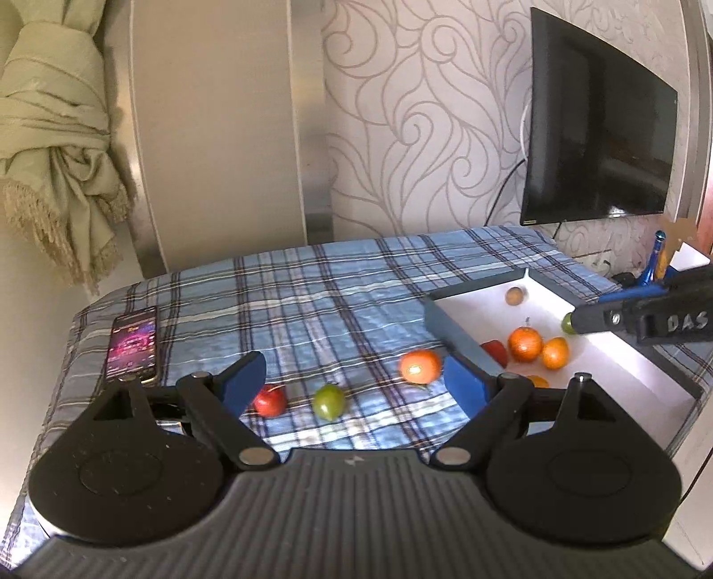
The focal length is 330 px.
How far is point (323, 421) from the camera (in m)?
0.273
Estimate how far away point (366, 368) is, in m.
0.330
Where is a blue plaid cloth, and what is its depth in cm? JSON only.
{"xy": [312, 288], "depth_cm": 47.0}
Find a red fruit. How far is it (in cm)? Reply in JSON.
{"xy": [270, 401], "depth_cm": 26.8}
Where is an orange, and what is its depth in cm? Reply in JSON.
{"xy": [419, 365], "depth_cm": 29.2}
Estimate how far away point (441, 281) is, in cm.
48.0
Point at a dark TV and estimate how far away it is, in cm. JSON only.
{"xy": [596, 133], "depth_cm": 65.7}
